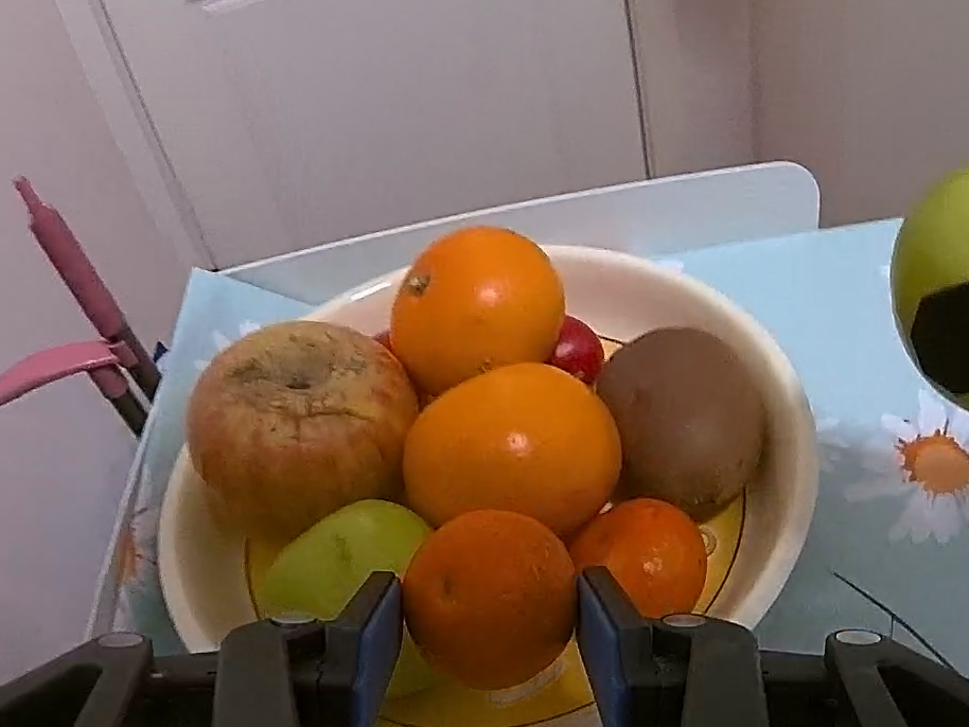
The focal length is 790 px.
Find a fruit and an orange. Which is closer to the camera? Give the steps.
Fruit: pixel (480, 304), depth ≈ 23.3 cm
Orange: pixel (522, 438), depth ≈ 20.1 cm
Comparison: 20.1 < 23.3
Answer: orange
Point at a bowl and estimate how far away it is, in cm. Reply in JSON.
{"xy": [434, 715], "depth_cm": 20.2}
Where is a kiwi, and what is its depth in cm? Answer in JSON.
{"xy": [681, 395], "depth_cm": 22.4}
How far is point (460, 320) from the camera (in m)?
0.233
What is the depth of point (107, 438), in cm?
101.2
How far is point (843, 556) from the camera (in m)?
0.220
